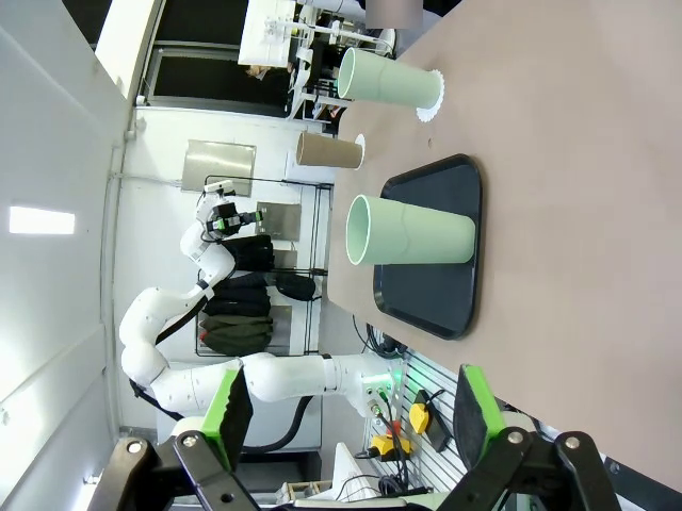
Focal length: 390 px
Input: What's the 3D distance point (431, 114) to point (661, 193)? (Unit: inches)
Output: 17.7
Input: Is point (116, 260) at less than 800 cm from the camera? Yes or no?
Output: Yes.
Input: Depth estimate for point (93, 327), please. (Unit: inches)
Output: 126.2
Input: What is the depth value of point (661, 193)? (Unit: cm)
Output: 23.7
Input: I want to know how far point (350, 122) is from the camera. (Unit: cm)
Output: 107.3
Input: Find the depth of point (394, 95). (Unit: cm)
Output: 57.7
